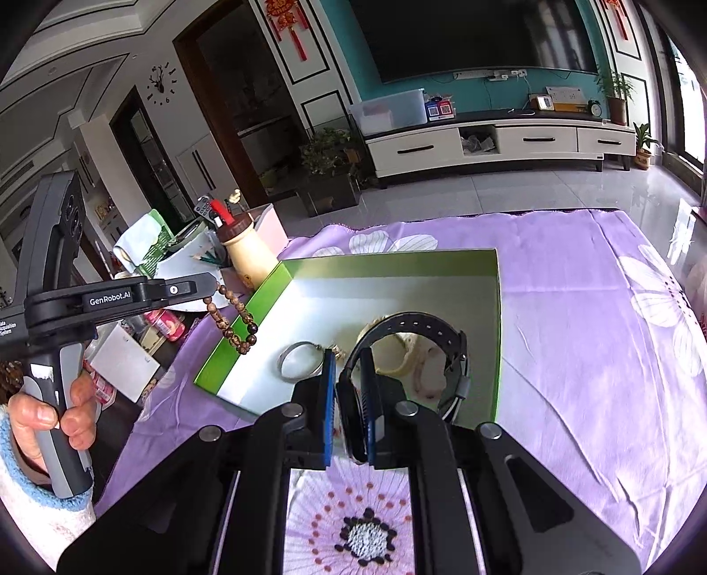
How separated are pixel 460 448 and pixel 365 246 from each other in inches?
16.29

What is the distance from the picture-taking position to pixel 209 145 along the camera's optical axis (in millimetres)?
2167

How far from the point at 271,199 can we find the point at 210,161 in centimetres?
79.3

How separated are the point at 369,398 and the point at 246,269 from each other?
1.218ft

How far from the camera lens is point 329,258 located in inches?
13.02

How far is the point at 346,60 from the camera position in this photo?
144.8 cm

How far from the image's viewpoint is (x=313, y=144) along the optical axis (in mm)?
1744

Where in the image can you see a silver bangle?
(297,367)

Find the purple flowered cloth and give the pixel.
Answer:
[597, 354]

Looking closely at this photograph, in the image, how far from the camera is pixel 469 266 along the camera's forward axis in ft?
0.87

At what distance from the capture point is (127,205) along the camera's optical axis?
262.2cm

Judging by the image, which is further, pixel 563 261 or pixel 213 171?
pixel 213 171

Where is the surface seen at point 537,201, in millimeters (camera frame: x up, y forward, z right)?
(457, 1142, 997)

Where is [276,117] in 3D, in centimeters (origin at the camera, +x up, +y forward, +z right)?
(232.0, 310.7, -99.8)

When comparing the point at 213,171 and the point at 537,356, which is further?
the point at 213,171

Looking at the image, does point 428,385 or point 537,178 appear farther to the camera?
point 537,178

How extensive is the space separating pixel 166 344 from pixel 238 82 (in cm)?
415.3

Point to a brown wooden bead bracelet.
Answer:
(239, 325)

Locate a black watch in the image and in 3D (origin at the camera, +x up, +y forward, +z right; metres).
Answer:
[424, 332], at (-0.022, 0.132, 0.038)

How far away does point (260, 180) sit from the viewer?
281.7 centimetres

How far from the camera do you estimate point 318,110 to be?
175.2cm
